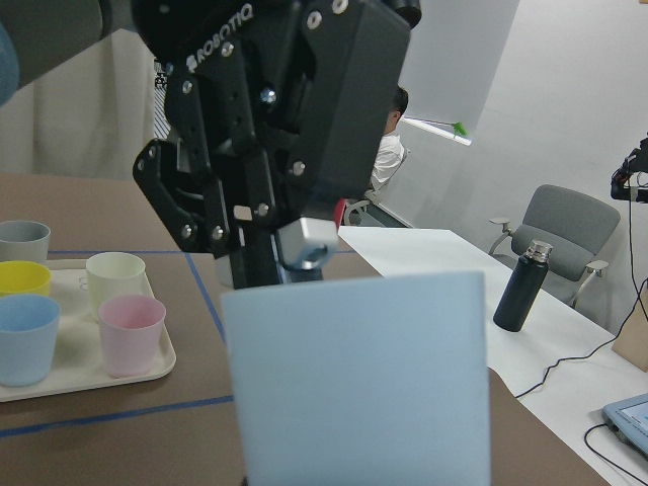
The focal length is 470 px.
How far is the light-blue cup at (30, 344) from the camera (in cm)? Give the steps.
Physical span ≈ 10.0 cm
Endpoints: (30, 295), (30, 384)
Span in pixels = 384 − 295 = 89 px
Depth = focal length × physical span / span in pixels = 470 × 10.0 / 89 = 52.8 cm
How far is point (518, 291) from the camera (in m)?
1.111
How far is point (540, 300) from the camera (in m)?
1.361
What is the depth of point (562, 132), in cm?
257.4
